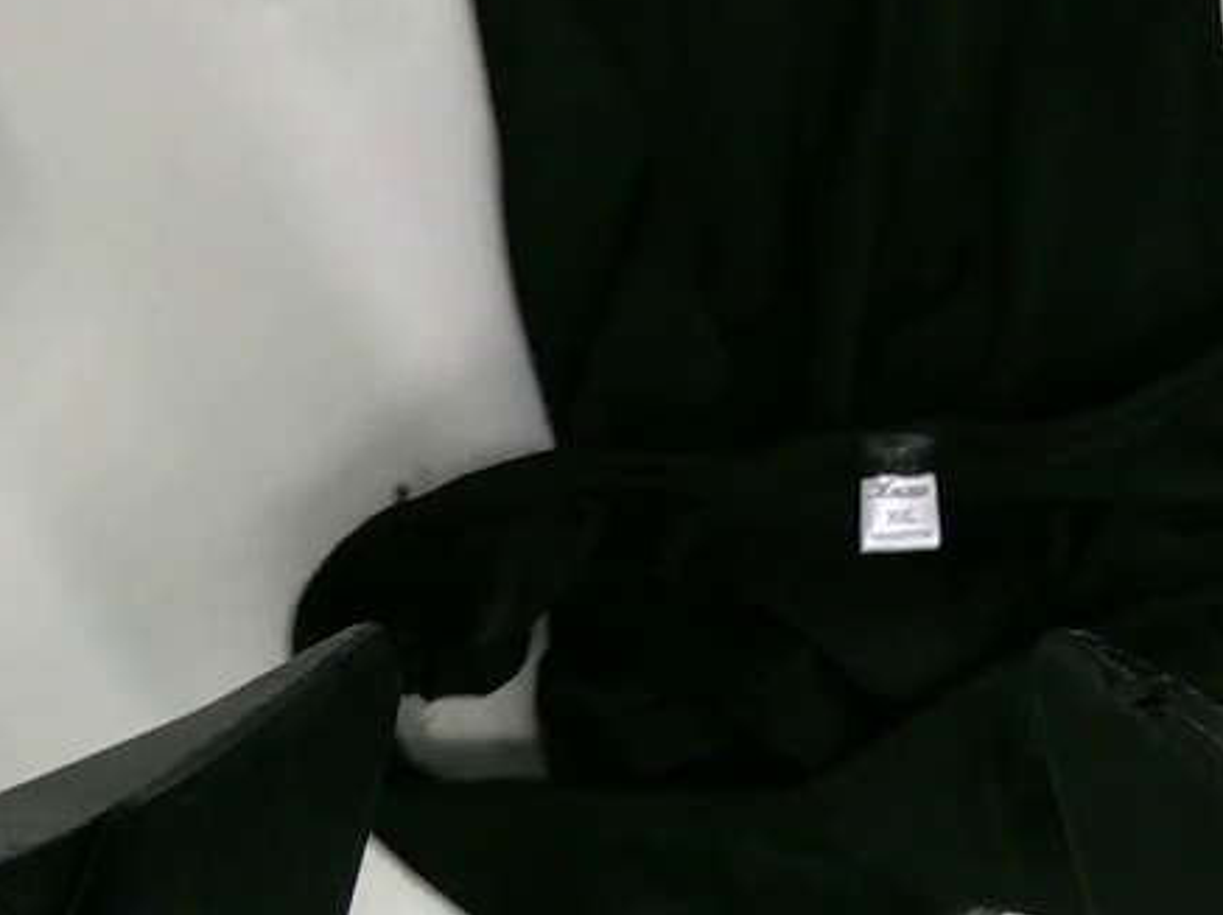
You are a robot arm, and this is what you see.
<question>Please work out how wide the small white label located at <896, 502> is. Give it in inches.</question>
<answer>0.8 inches</answer>
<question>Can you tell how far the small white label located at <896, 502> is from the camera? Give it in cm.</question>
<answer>26.8 centimetres</answer>
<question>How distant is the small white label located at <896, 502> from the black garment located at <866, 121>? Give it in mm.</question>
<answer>95 millimetres</answer>
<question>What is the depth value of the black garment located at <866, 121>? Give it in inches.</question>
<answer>10.6 inches</answer>
